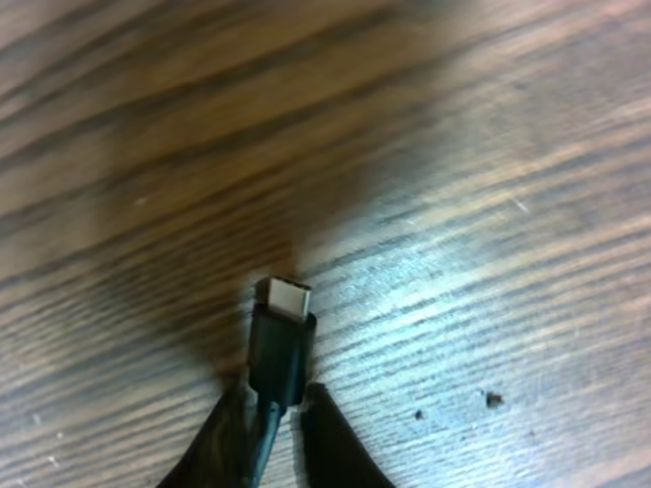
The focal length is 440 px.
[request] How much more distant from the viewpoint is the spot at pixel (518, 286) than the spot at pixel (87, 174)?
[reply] Along the optical axis, the spot at pixel (518, 286) is offset behind the spot at pixel (87, 174) by 0.9 in.
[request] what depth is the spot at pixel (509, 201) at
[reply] Judging by eye, the spot at pixel (509, 201) is 3.3 in from the camera.
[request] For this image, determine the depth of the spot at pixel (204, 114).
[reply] The distance between the lens and the spot at pixel (204, 114) is 2.7 in.
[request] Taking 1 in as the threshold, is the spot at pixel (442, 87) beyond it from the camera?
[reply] yes
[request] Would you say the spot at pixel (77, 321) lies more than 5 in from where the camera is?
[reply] no
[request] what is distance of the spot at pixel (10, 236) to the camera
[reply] The range from the camera to the spot at pixel (10, 236) is 2.9 in.
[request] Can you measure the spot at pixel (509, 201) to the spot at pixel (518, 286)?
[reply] A string stretched from the spot at pixel (509, 201) to the spot at pixel (518, 286) would measure 0.8 in.
